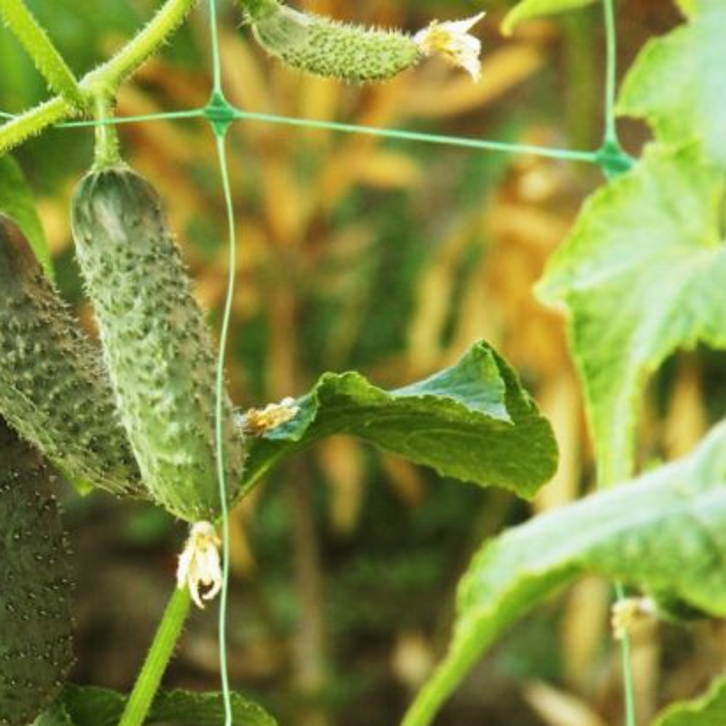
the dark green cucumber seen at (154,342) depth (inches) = 28.5
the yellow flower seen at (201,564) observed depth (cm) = 72.2
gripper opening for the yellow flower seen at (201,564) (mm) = 10
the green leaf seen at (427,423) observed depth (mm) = 806
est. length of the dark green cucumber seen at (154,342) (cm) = 9.9
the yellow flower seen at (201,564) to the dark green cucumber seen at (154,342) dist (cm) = 6.1
